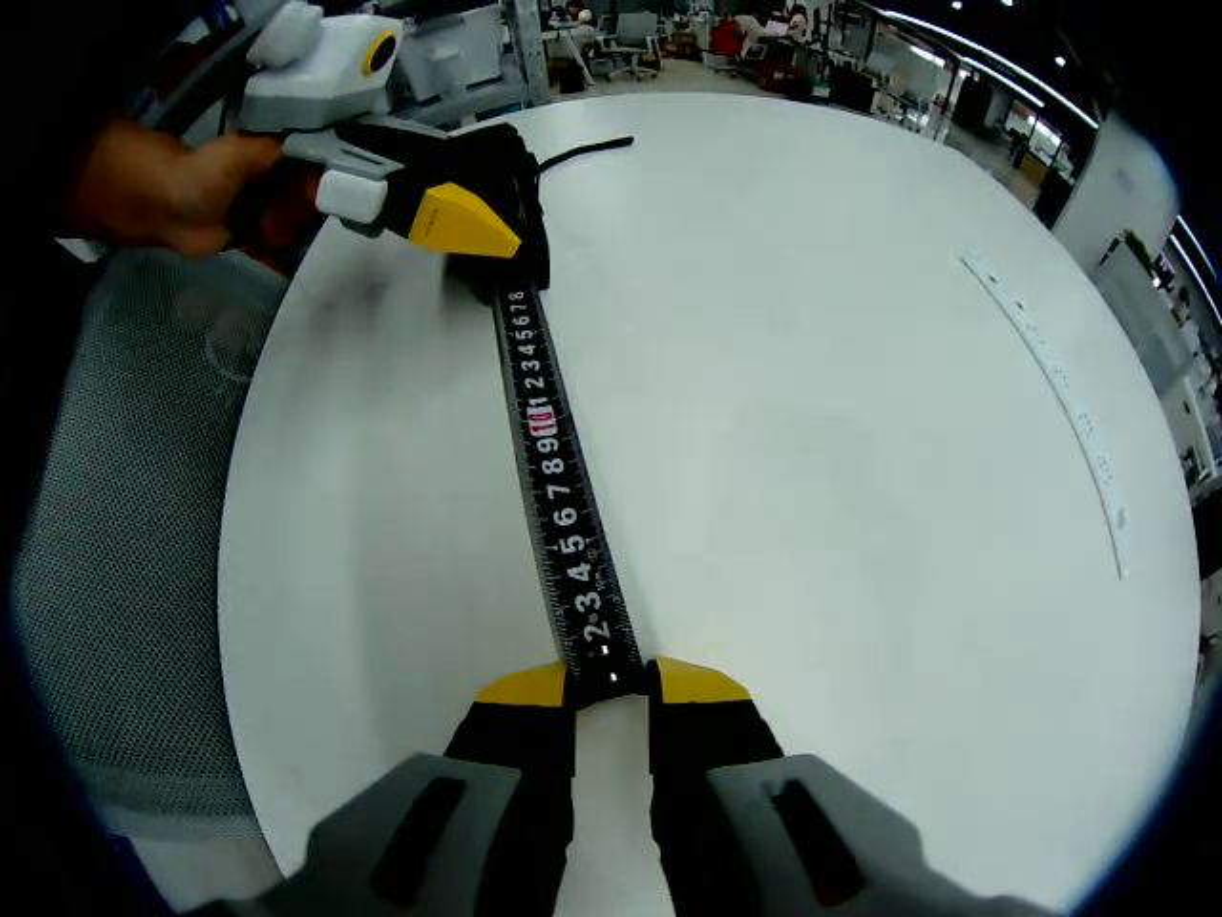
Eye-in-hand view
Edge to edge, the black tape measure spans 2 centimetres.
The black tape measure lies at roughly 11 centimetres from the camera.
